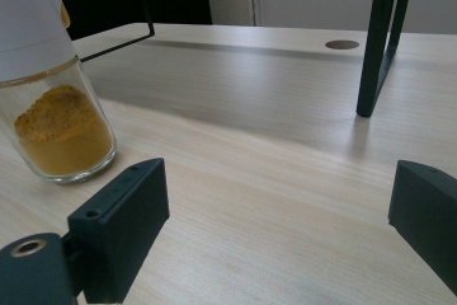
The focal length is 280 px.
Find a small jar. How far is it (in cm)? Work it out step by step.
Position in the image: (43, 108)
Endpoints: (29, 76), (75, 179)
Size in the image = sqrt((75 - 29)**2 + (179 - 76)**2) = 113 px
Physical size ~ 8.6 cm
Distance = focal length * physical size / size in the image = 280 * 8.6 / 113 = 21.3 cm
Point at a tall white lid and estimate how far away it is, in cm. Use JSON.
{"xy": [27, 41], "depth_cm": 17.9}
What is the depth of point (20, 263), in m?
0.053
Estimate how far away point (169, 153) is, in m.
0.267
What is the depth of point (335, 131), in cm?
27.4
